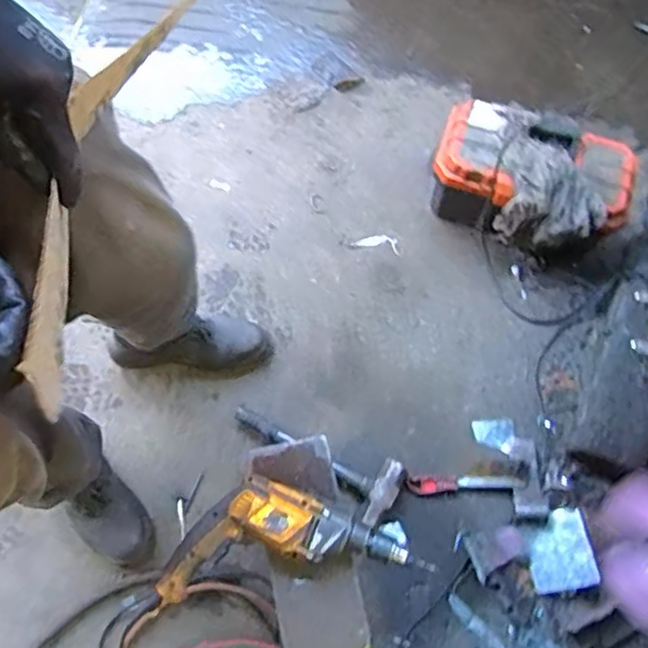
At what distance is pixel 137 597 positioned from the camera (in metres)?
1.17

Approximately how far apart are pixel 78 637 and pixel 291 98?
1.25m

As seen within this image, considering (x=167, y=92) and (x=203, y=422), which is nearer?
(x=203, y=422)

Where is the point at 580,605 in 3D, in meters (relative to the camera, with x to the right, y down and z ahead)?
(0.469, 0.515, 1.180)

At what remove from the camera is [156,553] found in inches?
46.91

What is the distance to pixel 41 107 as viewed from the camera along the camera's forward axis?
0.43 m

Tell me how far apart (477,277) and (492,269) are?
3.9cm

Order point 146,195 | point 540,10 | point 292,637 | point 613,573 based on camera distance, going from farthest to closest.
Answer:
point 540,10, point 613,573, point 292,637, point 146,195

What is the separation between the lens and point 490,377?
1363 mm

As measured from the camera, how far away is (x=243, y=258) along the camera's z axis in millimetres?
1429

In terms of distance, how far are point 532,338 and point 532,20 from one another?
92.7cm

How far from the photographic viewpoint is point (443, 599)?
118.9 cm

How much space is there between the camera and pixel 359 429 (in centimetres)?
130.0

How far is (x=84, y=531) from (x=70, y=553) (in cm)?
5.6

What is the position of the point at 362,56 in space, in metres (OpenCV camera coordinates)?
(0.097, -0.680, 1.641)

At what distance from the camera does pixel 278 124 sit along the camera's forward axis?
1.57 metres

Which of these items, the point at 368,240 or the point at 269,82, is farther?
the point at 269,82

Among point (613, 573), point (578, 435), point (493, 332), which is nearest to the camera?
point (613, 573)

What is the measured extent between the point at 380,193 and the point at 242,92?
1.430ft

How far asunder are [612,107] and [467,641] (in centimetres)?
127.4

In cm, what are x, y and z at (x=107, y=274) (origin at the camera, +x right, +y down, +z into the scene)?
(-22.9, -5.3, 68.5)

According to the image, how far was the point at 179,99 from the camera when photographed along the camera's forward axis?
157.9cm

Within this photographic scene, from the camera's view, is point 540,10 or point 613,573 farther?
point 540,10
